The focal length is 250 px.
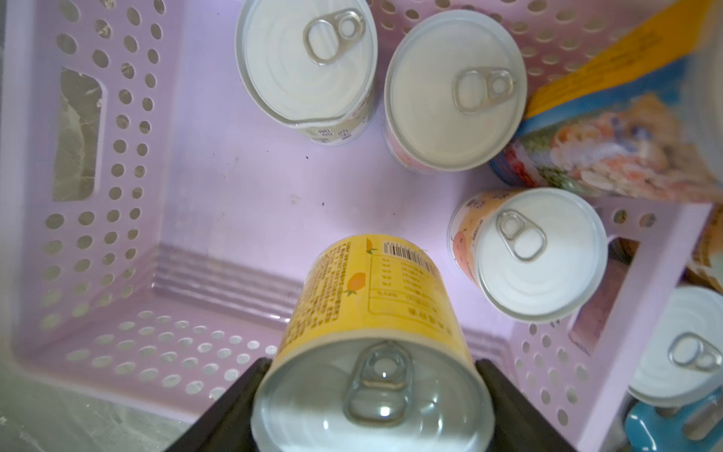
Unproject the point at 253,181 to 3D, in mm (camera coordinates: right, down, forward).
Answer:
(-94, -35, 210)

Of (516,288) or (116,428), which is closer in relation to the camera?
(516,288)

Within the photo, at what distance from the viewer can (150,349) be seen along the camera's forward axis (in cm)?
17.4

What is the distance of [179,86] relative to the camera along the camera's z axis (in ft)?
0.654

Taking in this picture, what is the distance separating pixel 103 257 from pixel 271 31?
18.3 centimetres

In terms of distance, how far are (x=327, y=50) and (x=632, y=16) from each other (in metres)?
0.144

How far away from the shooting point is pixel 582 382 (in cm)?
14.7

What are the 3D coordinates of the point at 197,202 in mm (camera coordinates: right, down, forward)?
(-143, -19, 213)

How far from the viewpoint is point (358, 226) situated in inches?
8.39

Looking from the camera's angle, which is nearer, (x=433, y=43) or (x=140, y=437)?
(x=433, y=43)

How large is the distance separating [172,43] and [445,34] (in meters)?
0.197

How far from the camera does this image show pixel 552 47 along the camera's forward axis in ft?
0.454

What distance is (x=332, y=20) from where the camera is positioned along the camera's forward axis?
5.28 inches

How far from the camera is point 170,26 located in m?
0.184

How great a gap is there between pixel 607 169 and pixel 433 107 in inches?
3.22

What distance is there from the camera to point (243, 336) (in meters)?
0.205

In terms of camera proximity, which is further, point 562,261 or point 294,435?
point 562,261

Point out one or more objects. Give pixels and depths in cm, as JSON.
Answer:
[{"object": "yellow can", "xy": [375, 298], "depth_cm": 8.3}]
